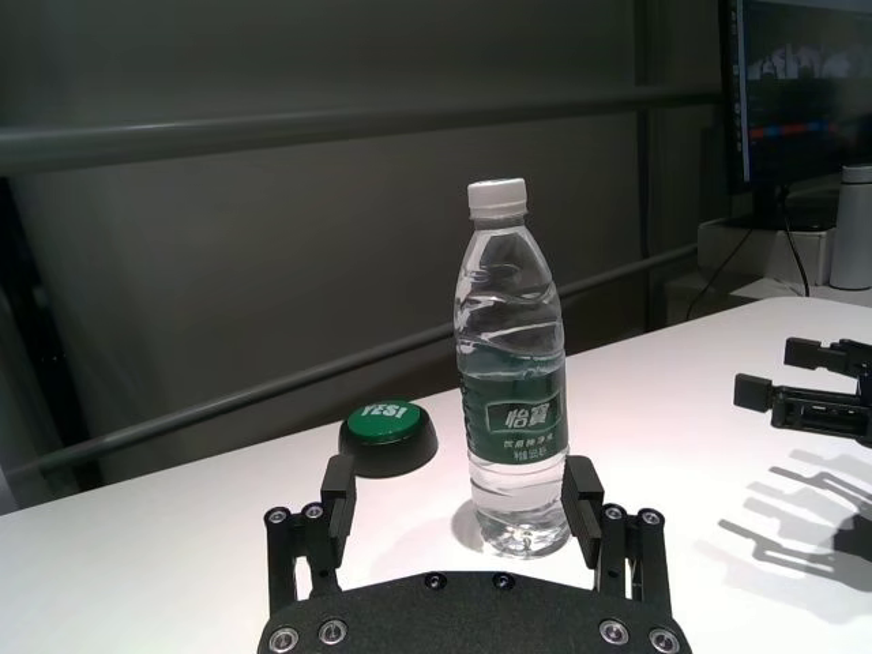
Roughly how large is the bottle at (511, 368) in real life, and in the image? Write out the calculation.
Physical size ~ 22.6 cm
Edges: (497, 180), (527, 558)
Size in the image = sqrt((527 - 497)**2 + (558 - 180)**2) = 379 px
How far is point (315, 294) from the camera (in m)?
0.94
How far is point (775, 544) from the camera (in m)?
0.31
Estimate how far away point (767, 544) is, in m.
0.31
